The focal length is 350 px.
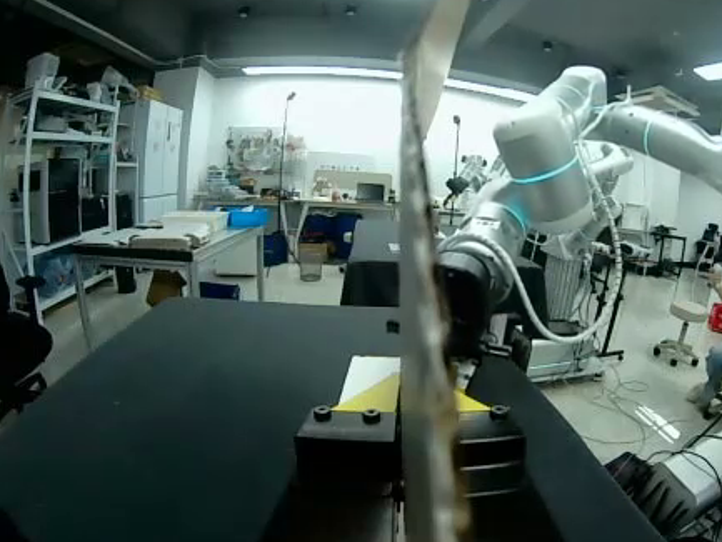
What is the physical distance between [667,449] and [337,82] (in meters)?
4.901

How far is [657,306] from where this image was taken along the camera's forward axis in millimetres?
2840

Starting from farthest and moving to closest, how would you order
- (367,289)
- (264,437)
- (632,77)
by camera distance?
1. (632,77)
2. (367,289)
3. (264,437)

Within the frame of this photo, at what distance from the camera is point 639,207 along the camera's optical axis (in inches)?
144.30

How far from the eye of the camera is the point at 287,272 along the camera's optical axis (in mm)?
3706

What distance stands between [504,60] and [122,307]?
5.117m

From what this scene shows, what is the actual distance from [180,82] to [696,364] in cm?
595.3

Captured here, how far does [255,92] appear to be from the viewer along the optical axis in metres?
4.190

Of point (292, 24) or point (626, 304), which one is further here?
point (292, 24)

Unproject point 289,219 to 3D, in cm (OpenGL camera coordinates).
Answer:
(-89.8, 63.0, -427.4)

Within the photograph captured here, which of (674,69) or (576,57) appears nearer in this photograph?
(674,69)

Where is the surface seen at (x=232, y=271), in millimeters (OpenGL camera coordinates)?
(-1344, -11, -3496)

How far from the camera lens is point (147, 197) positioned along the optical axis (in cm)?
314.6

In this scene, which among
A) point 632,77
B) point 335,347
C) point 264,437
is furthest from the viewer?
point 632,77

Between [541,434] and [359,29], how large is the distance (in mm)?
4682

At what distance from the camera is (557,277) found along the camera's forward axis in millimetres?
1793

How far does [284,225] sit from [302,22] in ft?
8.783

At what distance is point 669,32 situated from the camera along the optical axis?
2.014 m

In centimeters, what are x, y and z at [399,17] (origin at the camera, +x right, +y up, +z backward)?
(37.3, 316.4, -354.1)

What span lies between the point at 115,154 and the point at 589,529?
3714mm

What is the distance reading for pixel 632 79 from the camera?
3.425m

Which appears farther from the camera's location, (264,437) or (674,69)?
(674,69)

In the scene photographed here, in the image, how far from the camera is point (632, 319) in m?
2.535
